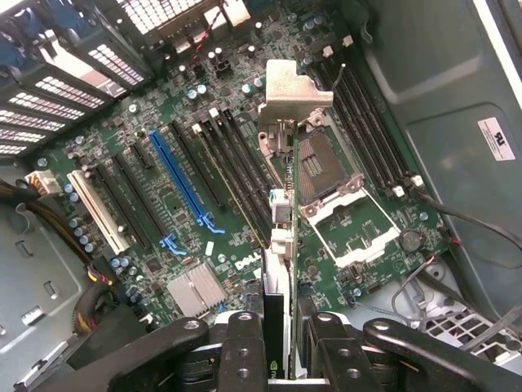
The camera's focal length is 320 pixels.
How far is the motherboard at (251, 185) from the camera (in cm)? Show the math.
Actual size: about 31.1 cm
Opposite edges: (103, 258), (392, 117)
Size in the image = sqrt((392 - 103)^2 + (258 - 117)^2) = 322 px
Depth = focal length * actual size / size in the image = 320 * 31.1 / 322 = 30.9 cm
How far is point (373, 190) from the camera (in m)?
0.314
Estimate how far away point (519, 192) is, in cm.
21.1
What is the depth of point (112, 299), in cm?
28.6
